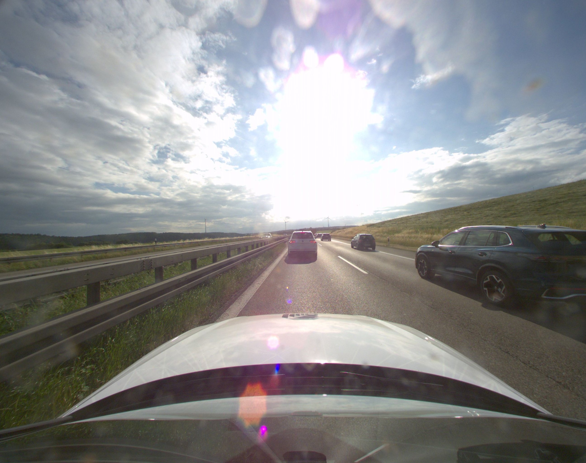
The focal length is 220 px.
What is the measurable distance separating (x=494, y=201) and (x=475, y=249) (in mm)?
85270

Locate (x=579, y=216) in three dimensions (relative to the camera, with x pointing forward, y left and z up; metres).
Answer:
(25.69, -33.05, 1.60)

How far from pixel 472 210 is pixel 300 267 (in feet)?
235

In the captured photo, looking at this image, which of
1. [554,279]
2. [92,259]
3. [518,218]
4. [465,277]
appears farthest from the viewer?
[518,218]

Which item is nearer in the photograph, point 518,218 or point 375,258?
point 375,258

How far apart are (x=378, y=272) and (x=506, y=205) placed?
215 ft

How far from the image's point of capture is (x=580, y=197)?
1494 inches

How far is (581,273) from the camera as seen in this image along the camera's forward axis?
136 inches

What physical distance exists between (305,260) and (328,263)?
1816 millimetres

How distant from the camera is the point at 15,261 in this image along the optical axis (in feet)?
40.7

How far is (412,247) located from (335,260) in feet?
44.3

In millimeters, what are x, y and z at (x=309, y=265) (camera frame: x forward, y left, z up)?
(10035, -568, -1611)

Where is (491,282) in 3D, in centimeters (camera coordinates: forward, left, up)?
(452, -401, -106)

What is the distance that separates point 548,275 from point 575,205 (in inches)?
1826

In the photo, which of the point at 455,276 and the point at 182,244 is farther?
the point at 182,244

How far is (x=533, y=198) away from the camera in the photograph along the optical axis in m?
51.2

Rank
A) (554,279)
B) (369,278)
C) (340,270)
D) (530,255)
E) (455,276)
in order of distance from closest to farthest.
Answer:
(554,279)
(530,255)
(455,276)
(369,278)
(340,270)

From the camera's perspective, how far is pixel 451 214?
66753mm

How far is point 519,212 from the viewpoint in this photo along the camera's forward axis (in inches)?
1498

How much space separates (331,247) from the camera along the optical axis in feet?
73.0

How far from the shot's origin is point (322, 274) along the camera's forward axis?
7.94 meters

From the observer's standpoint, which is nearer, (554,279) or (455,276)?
(554,279)

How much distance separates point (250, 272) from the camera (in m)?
7.93
